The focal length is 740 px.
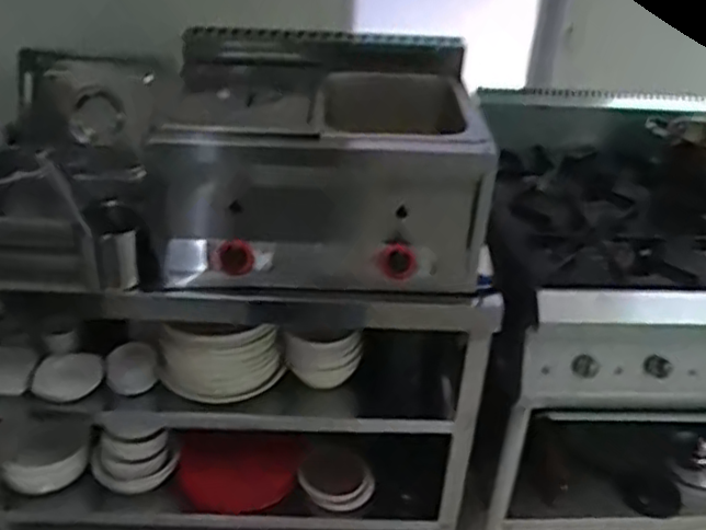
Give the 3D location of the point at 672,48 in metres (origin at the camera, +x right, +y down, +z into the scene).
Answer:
(0.709, -0.480, 1.638)

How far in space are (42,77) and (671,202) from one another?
1343mm

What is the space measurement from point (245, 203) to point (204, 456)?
2.159 feet

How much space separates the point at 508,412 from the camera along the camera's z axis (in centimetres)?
133.4

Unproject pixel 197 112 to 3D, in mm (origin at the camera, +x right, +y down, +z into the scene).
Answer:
(-264, -260, 1257)

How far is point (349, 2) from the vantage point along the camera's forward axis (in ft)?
5.717

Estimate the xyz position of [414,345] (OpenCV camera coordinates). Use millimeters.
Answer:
(116, 151, 1381)

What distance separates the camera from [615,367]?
1.283 m

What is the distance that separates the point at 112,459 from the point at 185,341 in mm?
369

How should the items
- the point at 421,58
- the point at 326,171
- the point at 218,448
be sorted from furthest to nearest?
the point at 218,448, the point at 421,58, the point at 326,171

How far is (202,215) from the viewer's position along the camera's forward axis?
3.926 ft

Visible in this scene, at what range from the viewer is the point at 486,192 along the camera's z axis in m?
1.163

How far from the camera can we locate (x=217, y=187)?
3.843 feet

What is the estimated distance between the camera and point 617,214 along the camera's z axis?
4.712 ft

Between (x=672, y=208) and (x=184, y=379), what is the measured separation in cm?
110.2

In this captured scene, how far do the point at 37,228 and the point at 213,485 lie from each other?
67.9cm

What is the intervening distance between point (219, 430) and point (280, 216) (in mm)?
555

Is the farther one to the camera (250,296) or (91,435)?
(91,435)

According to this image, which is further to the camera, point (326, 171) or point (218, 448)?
point (218, 448)

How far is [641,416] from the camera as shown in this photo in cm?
136.3

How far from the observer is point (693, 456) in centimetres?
167.3

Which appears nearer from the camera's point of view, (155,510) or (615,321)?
(615,321)

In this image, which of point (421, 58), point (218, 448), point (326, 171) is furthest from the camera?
point (218, 448)
